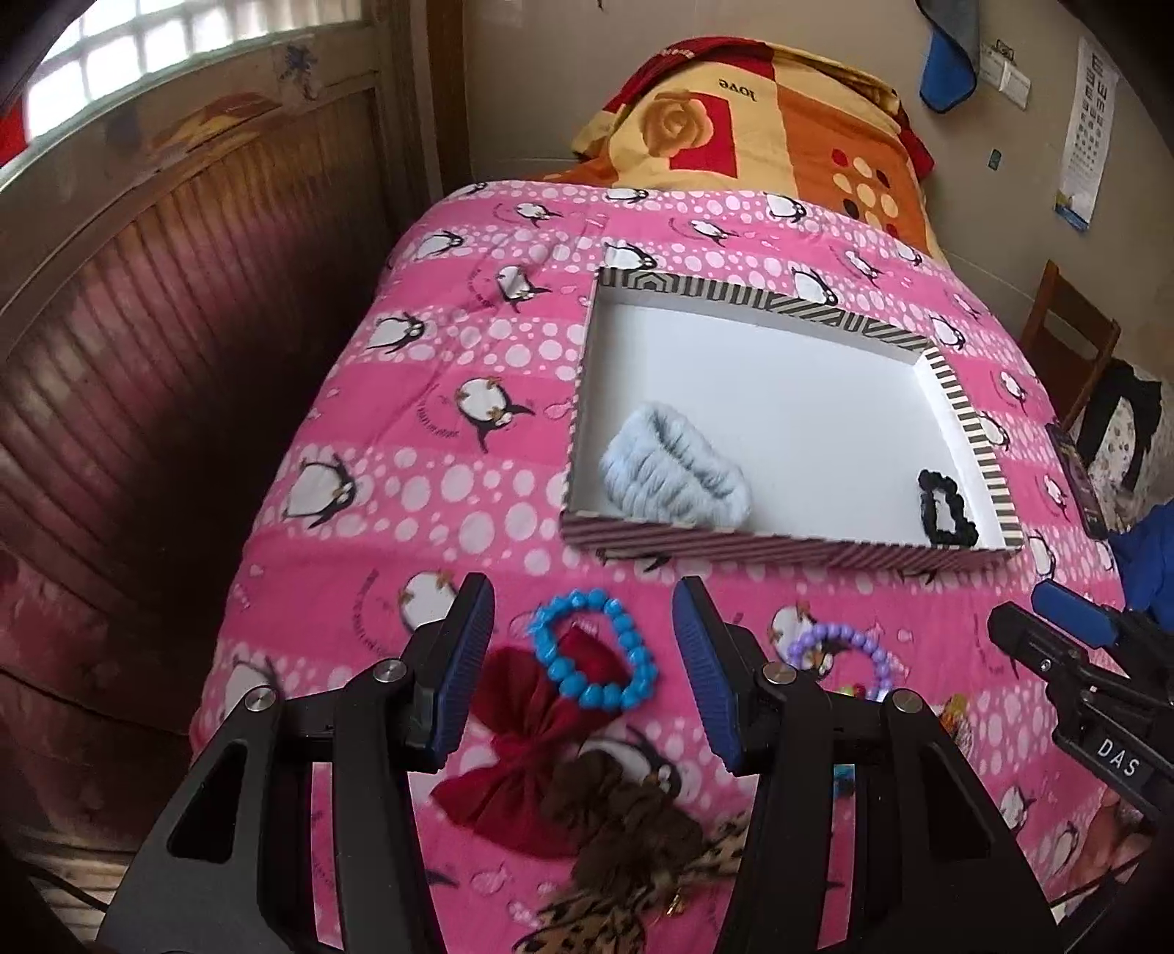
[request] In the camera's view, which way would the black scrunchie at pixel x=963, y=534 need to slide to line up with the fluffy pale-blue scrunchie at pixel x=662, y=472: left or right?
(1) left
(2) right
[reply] (1)
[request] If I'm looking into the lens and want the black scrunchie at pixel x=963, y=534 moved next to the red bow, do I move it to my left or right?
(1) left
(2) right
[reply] (2)
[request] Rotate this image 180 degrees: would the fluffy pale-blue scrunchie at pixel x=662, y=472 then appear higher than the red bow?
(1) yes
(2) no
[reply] (2)
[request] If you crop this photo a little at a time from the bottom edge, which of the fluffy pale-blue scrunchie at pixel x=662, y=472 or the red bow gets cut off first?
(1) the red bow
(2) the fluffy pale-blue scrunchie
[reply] (1)
